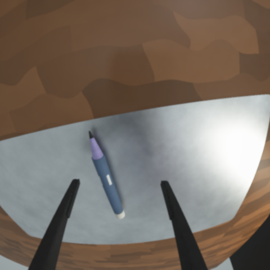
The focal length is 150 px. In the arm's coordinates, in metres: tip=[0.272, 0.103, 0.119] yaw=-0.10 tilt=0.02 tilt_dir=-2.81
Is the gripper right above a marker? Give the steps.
Marker: pixel (106, 178)
Where the gripper would land: (121, 164)
Gap right in the picture ≈ -0.014 m
Gap up in the picture ≈ -0.008 m
Picture right, in the arm's axes = (cos(yaw), sin(yaw)) = (cos(-0.10), sin(-0.10)) = (0.995, -0.100)
Picture up, in the arm's axes = (-sin(yaw), cos(yaw)) = (0.100, 0.995)
Move = gap right × picture right + gap up × picture up = -0.014 × (0.995, -0.100) + (-0.008) × (0.100, 0.995) = (-0.015, -0.007) m
New position = tip + move = (0.272, 0.103) + (-0.015, -0.007) = (0.257, 0.096) m
Length of the move = √((-0.015)² + (-0.007)²) = 0.017 m
Lined up (within 0.02 m)? 0.017 < 0.02, so yes
